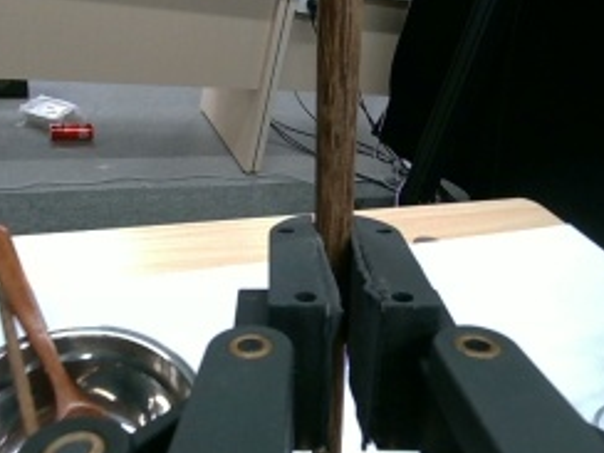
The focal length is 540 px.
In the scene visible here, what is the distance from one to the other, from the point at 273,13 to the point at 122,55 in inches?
19.23

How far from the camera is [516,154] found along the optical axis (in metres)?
1.560

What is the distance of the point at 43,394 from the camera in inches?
11.61

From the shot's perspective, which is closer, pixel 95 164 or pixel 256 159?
pixel 95 164

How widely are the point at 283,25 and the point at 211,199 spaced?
2.006 ft

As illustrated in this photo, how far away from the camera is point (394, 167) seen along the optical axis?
2344 millimetres

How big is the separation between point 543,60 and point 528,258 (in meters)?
1.042

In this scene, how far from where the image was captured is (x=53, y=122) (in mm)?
1933

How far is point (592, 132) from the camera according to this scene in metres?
1.352

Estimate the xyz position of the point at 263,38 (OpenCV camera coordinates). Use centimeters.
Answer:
(-12.6, -61.1, 173.3)

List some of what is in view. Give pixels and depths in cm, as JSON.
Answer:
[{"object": "wooden spoon", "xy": [28, 323], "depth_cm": 29.5}, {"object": "chopstick", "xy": [335, 112], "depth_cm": 9.8}]

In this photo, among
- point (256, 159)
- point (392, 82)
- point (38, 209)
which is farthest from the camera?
point (256, 159)

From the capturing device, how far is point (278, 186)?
6.562 feet

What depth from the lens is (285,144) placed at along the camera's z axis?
7.589 ft

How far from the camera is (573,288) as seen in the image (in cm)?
56.9

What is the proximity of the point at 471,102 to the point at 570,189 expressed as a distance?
0.390 meters

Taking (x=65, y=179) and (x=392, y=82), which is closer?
(x=65, y=179)

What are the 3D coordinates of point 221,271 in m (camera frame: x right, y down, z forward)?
(-0.070, 0.038, 0.461)
